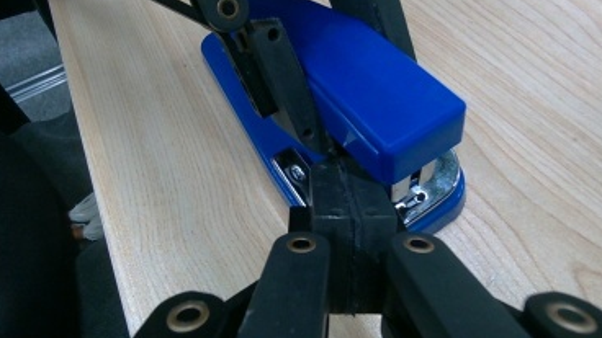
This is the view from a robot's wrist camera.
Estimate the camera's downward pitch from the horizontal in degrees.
58
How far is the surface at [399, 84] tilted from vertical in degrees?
88
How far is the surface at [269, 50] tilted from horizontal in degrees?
61
